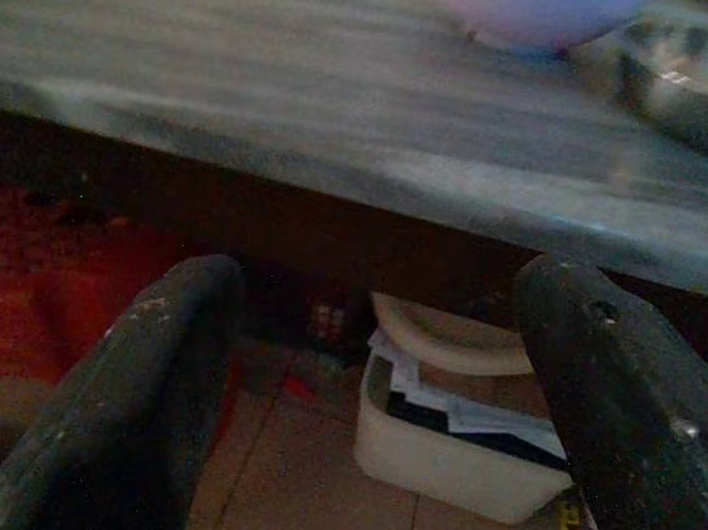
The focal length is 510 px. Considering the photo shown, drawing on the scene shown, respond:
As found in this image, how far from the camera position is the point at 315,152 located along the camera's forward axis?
0.20m

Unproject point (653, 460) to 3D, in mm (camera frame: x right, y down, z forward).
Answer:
(36, 23, 61)

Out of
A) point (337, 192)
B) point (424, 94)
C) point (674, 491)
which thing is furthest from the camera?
point (424, 94)

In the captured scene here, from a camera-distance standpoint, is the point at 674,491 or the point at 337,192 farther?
the point at 337,192

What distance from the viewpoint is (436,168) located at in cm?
19.6

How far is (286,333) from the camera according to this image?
882 millimetres

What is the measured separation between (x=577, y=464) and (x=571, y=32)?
0.872ft

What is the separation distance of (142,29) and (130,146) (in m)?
0.10

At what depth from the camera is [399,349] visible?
2.082ft

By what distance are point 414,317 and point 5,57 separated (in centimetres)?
48.8

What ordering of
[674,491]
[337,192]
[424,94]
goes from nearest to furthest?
[674,491]
[337,192]
[424,94]

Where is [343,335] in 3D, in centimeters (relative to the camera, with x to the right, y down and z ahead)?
(-1.7, 11.8, 85.4)

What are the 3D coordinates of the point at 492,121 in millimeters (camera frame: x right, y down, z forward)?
(63, -66, 234)

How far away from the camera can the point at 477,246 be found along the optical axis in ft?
0.63

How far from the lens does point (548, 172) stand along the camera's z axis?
0.674 feet

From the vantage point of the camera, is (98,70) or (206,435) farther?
(98,70)

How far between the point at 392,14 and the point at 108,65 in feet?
0.63

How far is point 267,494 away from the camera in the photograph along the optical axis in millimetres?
743

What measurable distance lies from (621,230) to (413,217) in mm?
74

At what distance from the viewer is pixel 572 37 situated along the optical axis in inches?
10.98

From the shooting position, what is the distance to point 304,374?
33.80 inches

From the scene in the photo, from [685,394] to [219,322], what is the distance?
0.221ft
